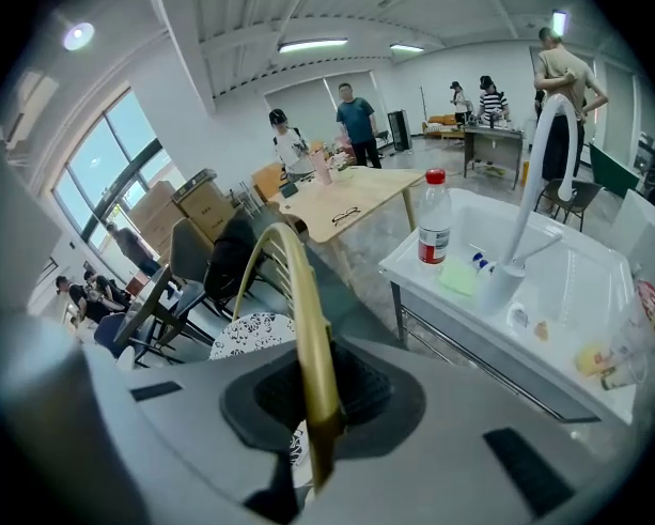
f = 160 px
1. Where along the depth axis is pixel (286,143), counting from the camera? A rough figure will do.
1.6 m
2. Relative to the camera, is pixel (231,278) nearer than pixel (347,117)?
Yes
3. am i right that pixel (266,148) is further from camera than pixel (206,152)
Yes
4. what depth is pixel (387,189) at
A rough figure will do.
0.8 m
